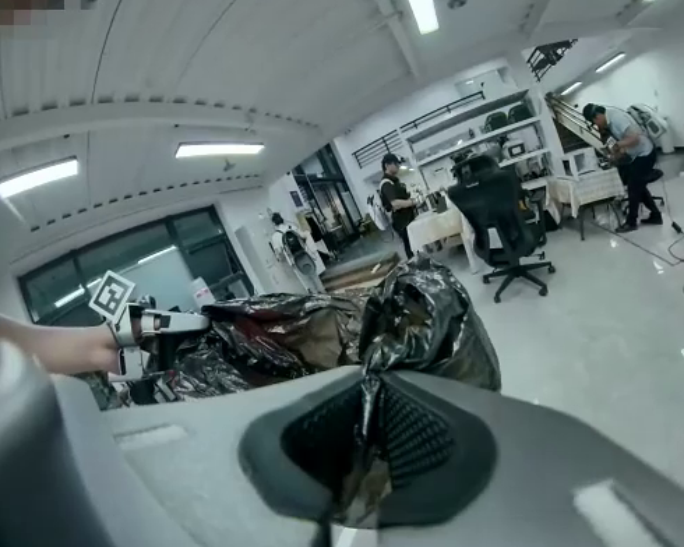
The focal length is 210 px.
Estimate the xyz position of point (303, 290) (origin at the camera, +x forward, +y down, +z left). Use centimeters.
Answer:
(424.2, 35.0, 77.3)

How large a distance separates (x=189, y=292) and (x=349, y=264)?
302.5cm

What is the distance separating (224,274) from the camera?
3923 millimetres

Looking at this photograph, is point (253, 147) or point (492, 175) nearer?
point (492, 175)

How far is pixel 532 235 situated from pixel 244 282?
4.539 metres

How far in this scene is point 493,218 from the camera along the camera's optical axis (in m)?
1.195

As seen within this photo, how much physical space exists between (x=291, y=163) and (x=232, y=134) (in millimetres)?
1616

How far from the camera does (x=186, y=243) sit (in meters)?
3.428

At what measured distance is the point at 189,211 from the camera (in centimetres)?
354.4

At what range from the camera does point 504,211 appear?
3.624 ft

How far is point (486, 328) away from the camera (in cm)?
127.3

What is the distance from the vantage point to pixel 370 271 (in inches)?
144.41

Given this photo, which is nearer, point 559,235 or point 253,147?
point 559,235

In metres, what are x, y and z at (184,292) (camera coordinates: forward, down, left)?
(3.250, 0.332, 2.683)

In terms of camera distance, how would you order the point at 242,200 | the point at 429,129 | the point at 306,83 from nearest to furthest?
1. the point at 306,83
2. the point at 429,129
3. the point at 242,200

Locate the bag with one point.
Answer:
[423,316]

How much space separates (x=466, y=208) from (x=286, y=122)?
9.373ft

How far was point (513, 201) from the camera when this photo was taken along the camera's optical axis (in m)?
1.023
